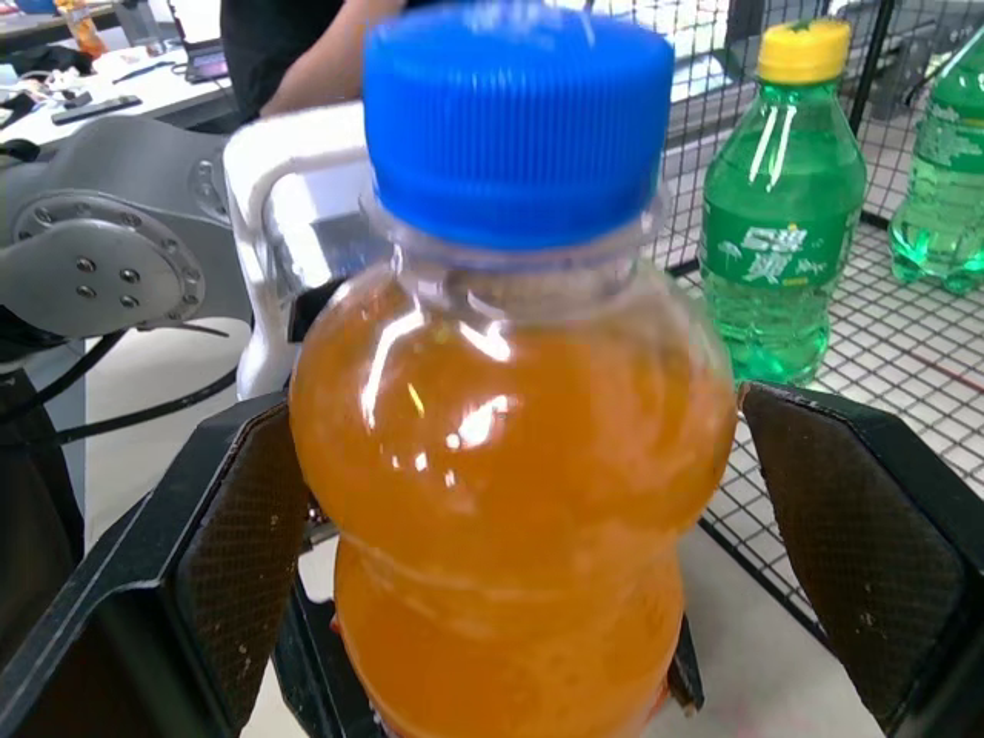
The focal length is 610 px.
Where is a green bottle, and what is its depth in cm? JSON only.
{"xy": [787, 180], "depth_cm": 23.0}
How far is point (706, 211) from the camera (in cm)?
25.9
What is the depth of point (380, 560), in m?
0.07
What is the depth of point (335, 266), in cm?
10.0
